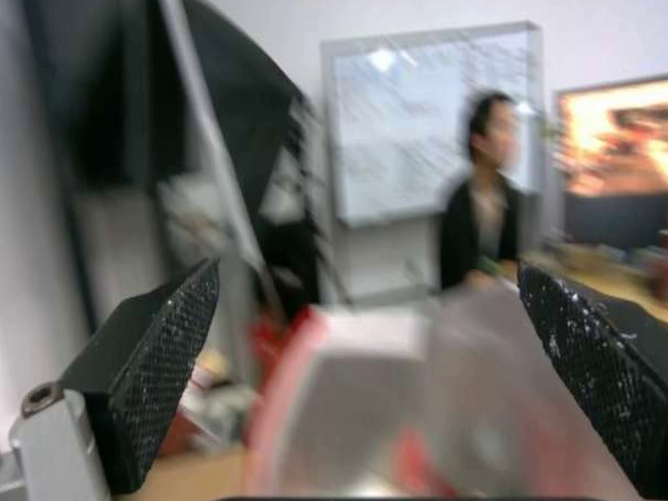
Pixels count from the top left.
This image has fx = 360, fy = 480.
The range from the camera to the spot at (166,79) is forty inches.
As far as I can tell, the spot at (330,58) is ninety-three inches from the camera.
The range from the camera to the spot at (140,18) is thirty-eight inches.
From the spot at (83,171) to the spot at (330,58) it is sixty-seven inches.
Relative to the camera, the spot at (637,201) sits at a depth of forty-two inches.
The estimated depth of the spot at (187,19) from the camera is forty-one inches.
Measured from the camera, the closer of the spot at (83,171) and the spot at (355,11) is the spot at (83,171).
